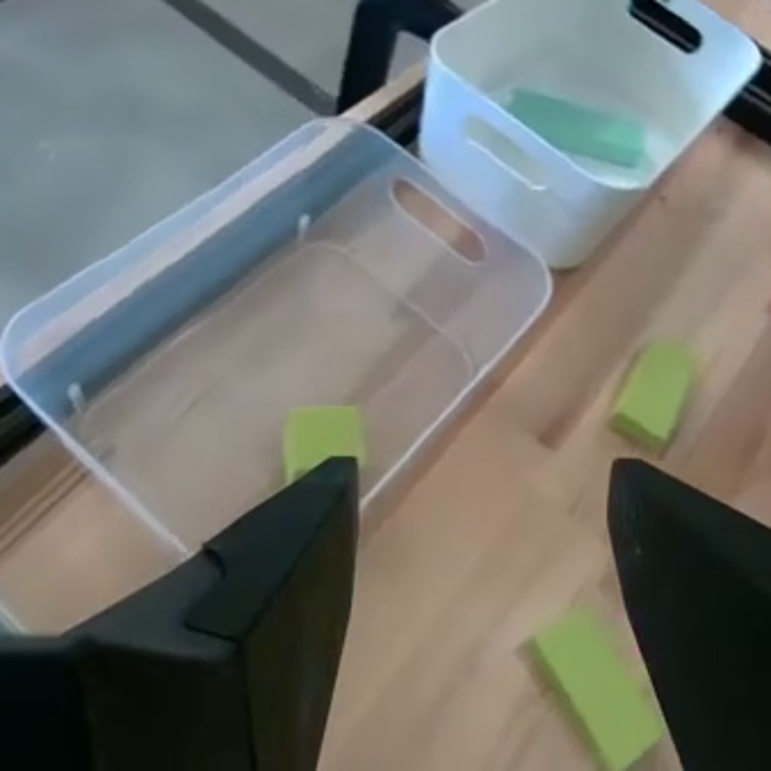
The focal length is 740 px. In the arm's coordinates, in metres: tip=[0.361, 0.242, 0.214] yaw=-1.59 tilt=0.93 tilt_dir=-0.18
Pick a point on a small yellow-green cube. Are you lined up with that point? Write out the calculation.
Small yellow-green cube: at (660, 375)
Spot straight below the gripper: (340, 708)
Offset right in the picture ≈ 0.158 m
Offset up in the picture ≈ 0.167 m
Picture right, in the arm's axes = (cos(yaw), sin(yaw)) = (cos(-1.59), sin(-1.59)) = (-0.019, -1.000)
Picture up, in the arm's axes = (-sin(yaw), cos(yaw)) = (1.000, -0.019)
Move = offset right × picture right + offset up × picture up = 0.158 × (-0.019, -1.000) + 0.167 × (1.000, -0.019) = (0.164, -0.161) m
Goal = tip + move = (0.361, 0.242) + (0.164, -0.161) = (0.525, 0.081) m
Distance to move = √(0.164² + (-0.161)²) = 0.230 m
Lined up (within 0.02 m)? 0.230 ≥ 0.02, so no
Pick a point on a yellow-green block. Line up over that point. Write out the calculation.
Yellow-green block: at (619, 721)
Spot straight below the gripper: (340, 708)
Offset right in the picture ≈ 0.113 m
Offset up in the picture ≈ -0.003 m
Picture right, in the arm's axes = (cos(yaw), sin(yaw)) = (cos(-1.59), sin(-1.59)) = (-0.019, -1.000)
Picture up, in the arm's axes = (-sin(yaw), cos(yaw)) = (1.000, -0.019)
Move = offset right × picture right + offset up × picture up = 0.113 × (-0.019, -1.000) + (-0.003) × (1.000, -0.019) = (-0.005, -0.113) m
Goal = tip + move = (0.361, 0.242) + (-0.005, -0.113) = (0.356, 0.129) m
Distance to move = √((-0.005)² + (-0.113)²) = 0.113 m
Already lined up (within 0.02 m)? 0.113 ≥ 0.02, so no
